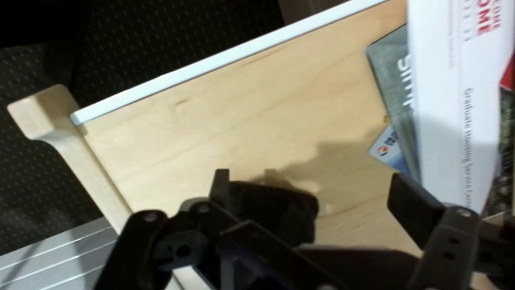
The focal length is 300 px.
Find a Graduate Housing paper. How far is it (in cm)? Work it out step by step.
Position in the image: (454, 101)
Edge pixels: (412, 106), (499, 106)
Apparent span = 499 - 412 = 87 px
True span ~ 6.4 cm
Distance = focal length * true span / apparent span = 300 * 6.4 / 87 = 22.1 cm
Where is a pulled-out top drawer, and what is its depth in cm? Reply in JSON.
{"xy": [241, 120], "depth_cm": 22.0}
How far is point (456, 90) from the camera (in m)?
0.214
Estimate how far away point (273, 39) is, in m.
0.204
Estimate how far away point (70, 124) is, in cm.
20.2
